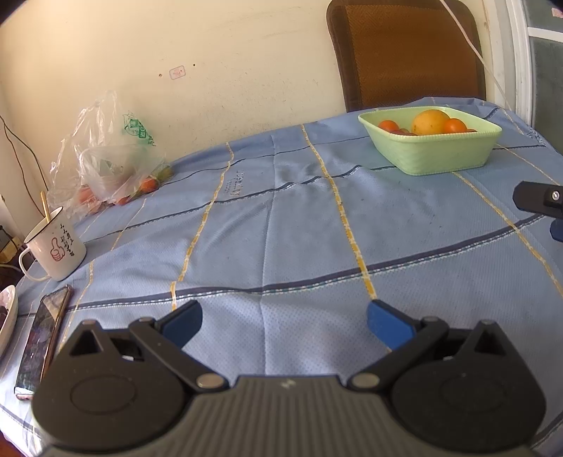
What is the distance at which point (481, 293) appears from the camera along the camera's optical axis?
0.469ft

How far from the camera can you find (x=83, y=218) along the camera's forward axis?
467 millimetres

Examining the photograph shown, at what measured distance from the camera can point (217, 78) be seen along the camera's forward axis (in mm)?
443

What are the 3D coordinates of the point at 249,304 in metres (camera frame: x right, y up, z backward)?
(-0.027, -0.045, -0.183)

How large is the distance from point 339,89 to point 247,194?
1.085 feet

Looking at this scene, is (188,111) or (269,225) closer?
(269,225)

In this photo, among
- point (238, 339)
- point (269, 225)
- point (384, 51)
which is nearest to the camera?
point (238, 339)

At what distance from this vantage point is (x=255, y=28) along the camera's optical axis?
381 millimetres

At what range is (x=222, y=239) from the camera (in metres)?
0.261

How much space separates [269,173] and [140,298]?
24.4 cm

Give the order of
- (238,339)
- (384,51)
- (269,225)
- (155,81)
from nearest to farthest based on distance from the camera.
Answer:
1. (238,339)
2. (269,225)
3. (384,51)
4. (155,81)

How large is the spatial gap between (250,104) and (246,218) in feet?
1.076

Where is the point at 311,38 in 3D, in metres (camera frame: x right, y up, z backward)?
(0.047, 0.398, -0.399)

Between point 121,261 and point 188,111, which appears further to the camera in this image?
point 188,111

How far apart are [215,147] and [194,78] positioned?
0.529 ft

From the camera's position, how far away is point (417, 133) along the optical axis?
298 millimetres

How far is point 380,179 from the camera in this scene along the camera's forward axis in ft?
0.897

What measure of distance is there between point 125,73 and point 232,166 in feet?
1.142

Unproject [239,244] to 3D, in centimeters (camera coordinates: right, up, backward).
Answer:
(-4.7, -0.3, -24.9)

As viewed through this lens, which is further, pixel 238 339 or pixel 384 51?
pixel 384 51

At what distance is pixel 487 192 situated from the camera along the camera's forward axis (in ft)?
0.720

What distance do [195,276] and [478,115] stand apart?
0.625 m

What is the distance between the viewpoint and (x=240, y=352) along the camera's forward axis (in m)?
0.159
